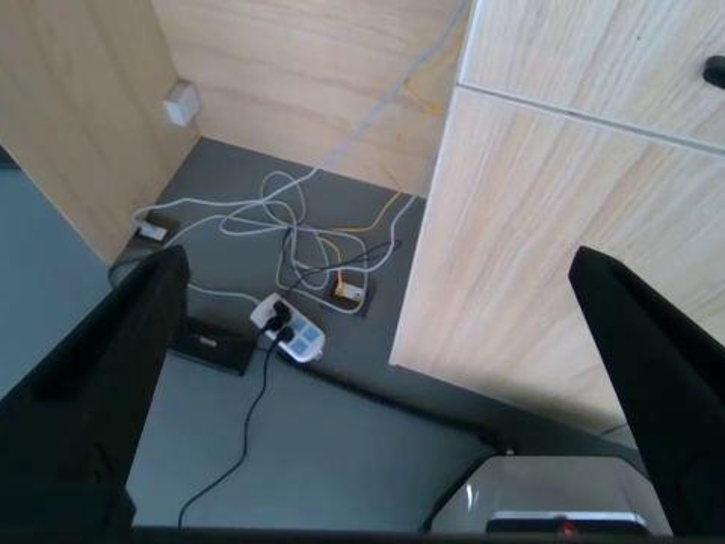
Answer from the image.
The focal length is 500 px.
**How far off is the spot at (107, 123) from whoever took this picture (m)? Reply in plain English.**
Along the camera's viewing axis, the spot at (107, 123) is 0.980 metres out.

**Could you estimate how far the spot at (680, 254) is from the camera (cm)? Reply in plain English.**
The distance between the lens and the spot at (680, 254) is 49.6 centimetres.

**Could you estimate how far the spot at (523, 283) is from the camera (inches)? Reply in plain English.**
From the lens, the spot at (523, 283) is about 24.4 inches away.

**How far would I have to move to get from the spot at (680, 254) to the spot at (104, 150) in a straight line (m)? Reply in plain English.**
The segment joining the spot at (680, 254) and the spot at (104, 150) has a length of 0.992 metres.

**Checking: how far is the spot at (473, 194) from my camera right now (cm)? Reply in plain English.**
From where the picture was taken, the spot at (473, 194) is about 51.6 centimetres away.

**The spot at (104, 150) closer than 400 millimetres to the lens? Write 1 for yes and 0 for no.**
0

